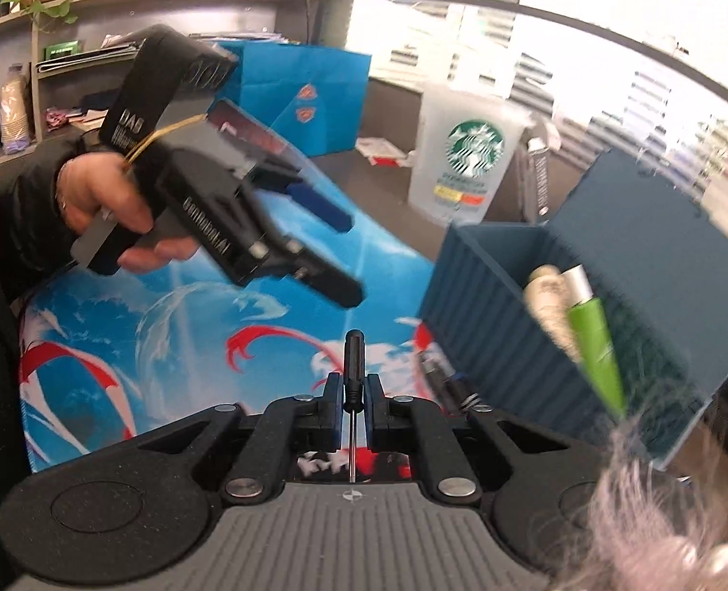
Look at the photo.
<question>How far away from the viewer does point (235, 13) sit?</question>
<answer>33.0 in.</answer>
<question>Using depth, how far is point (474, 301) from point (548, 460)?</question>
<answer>7.3 in.</answer>
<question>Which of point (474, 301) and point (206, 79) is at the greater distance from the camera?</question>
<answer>Point (474, 301).</answer>
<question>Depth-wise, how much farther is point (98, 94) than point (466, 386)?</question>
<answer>18.2 in.</answer>
